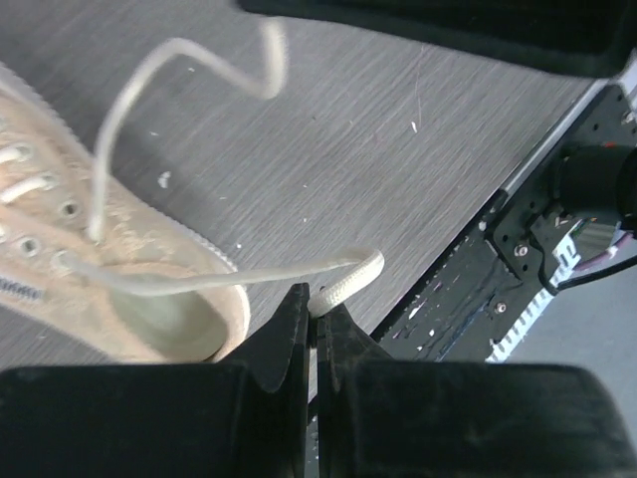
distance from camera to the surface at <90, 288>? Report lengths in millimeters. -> About 189mm.
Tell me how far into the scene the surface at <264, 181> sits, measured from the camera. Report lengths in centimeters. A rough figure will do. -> 29cm, roughly.
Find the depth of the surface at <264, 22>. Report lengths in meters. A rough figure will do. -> 0.27m from the camera.
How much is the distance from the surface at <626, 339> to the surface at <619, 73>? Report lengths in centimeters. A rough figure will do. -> 54cm or so.
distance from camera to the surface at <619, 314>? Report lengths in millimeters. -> The surface at <619, 314> sits about 473mm away.
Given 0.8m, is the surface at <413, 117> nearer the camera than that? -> Yep
